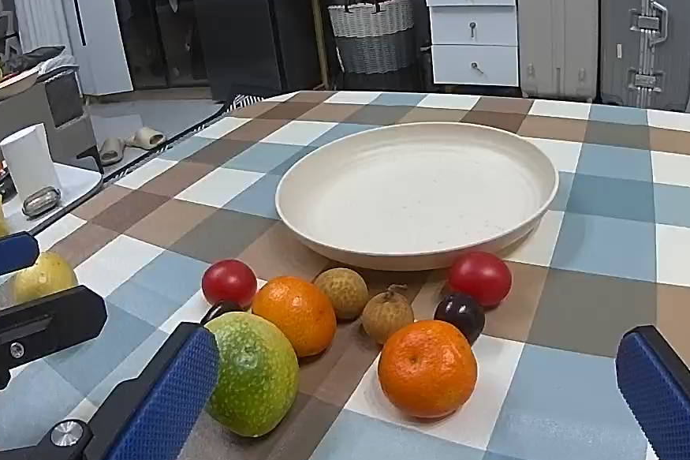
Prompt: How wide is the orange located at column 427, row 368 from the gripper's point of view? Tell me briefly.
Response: Probably around 4.1 cm.

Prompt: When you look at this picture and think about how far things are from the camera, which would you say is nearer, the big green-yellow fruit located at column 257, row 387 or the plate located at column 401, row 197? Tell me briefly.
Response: The nearer one is the big green-yellow fruit.

